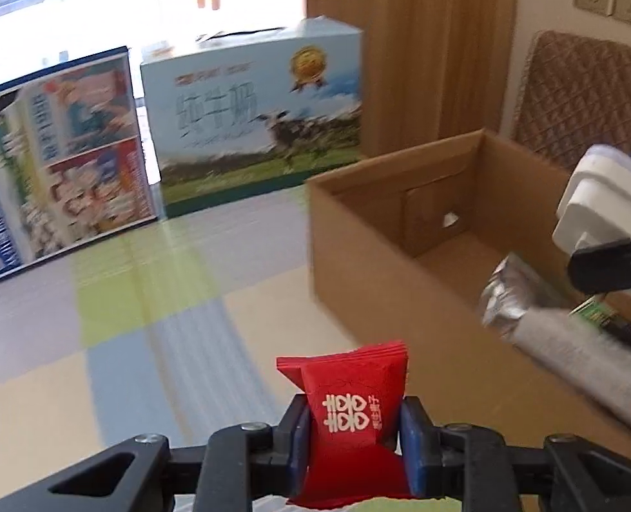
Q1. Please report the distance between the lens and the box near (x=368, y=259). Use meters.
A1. About 0.34 meters.

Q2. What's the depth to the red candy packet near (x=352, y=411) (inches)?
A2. About 5 inches.

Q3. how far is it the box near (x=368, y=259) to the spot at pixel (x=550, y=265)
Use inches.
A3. About 9 inches.

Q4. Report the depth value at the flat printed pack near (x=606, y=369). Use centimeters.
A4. About 26 centimeters.

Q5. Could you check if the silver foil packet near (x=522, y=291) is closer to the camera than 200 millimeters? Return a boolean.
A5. False

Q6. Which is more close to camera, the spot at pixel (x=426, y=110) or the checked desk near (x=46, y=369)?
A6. The checked desk near (x=46, y=369).

